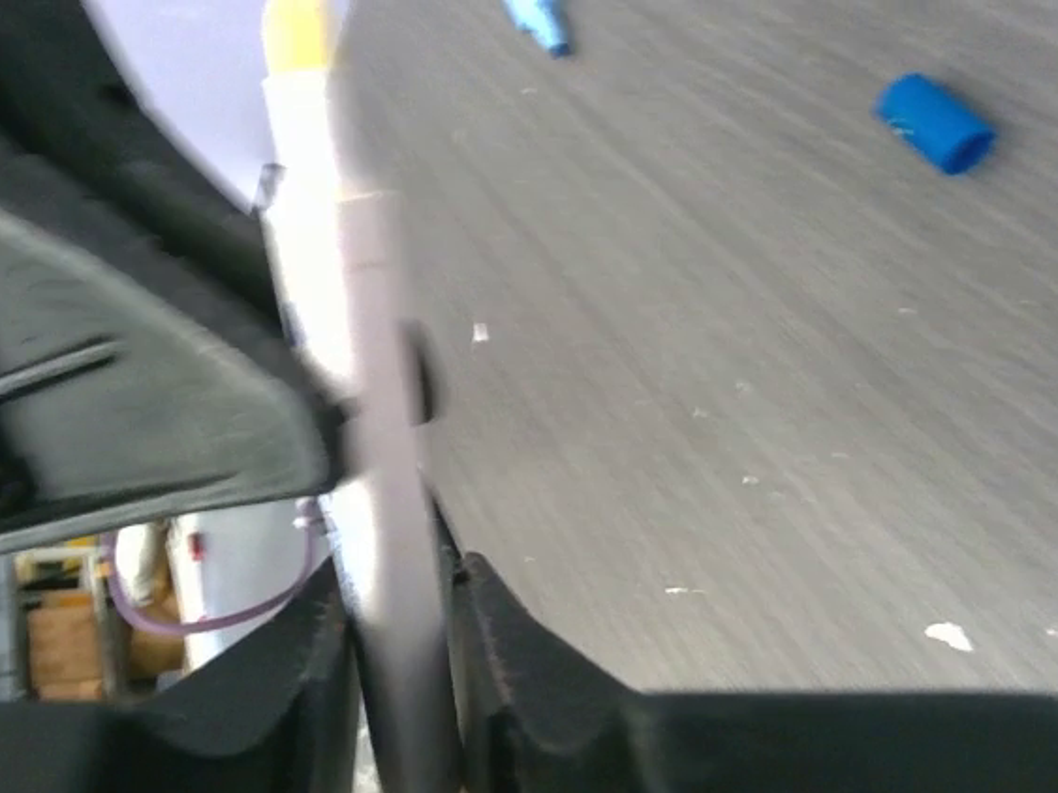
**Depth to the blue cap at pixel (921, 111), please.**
It's about 0.227 m away.

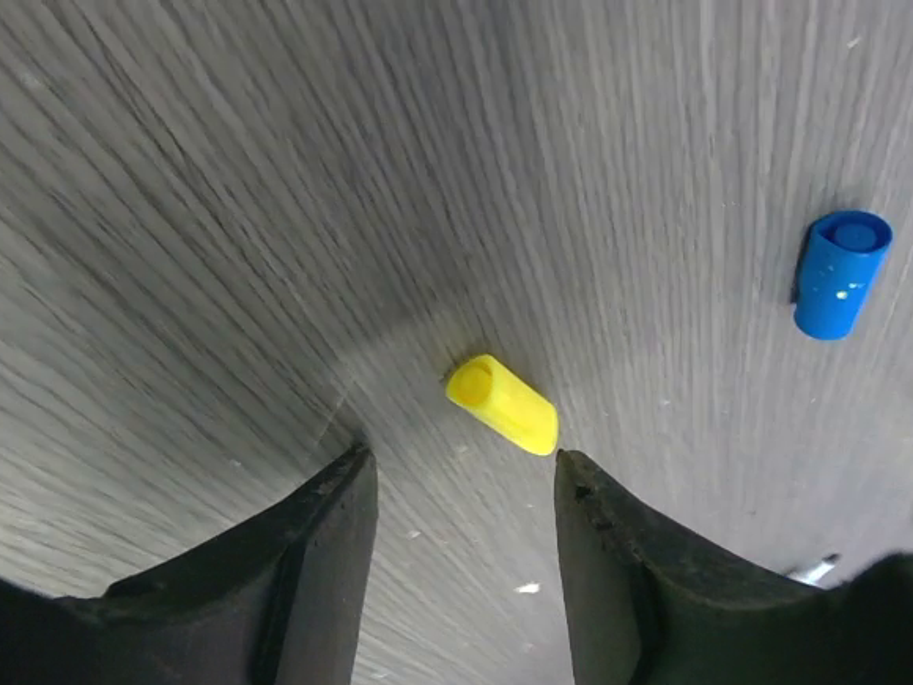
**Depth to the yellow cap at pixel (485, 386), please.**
It's about 0.139 m away.

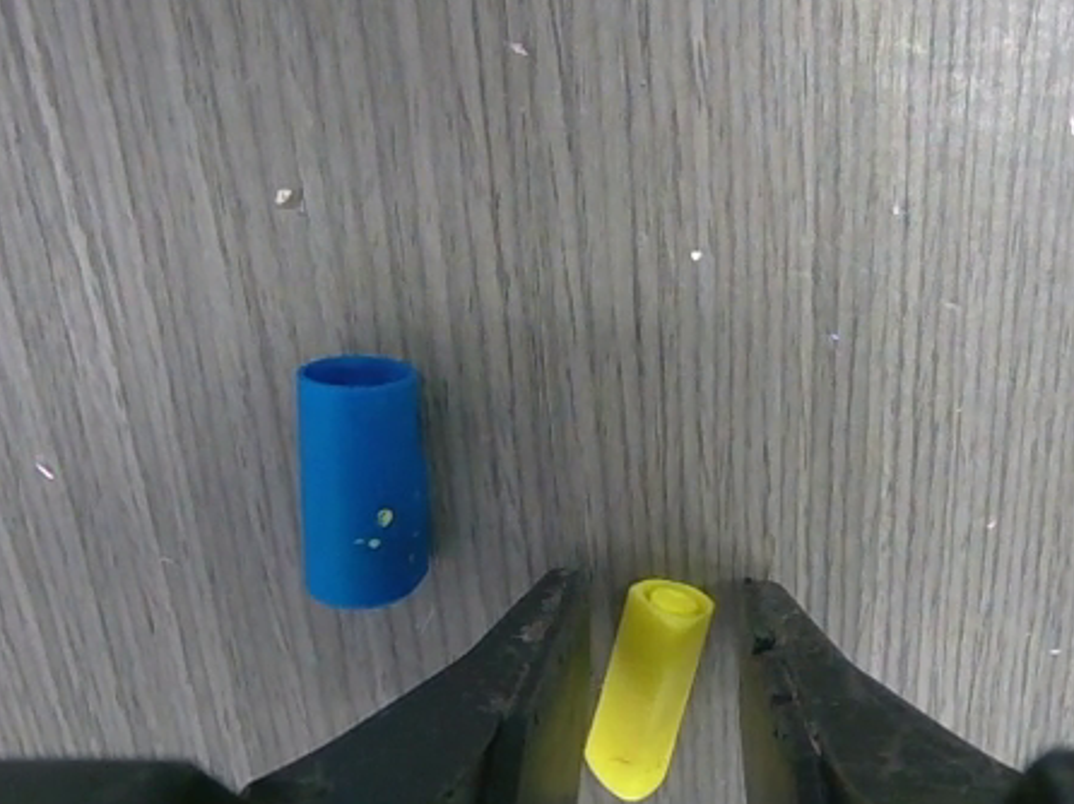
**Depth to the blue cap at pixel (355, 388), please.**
It's about 0.127 m away.

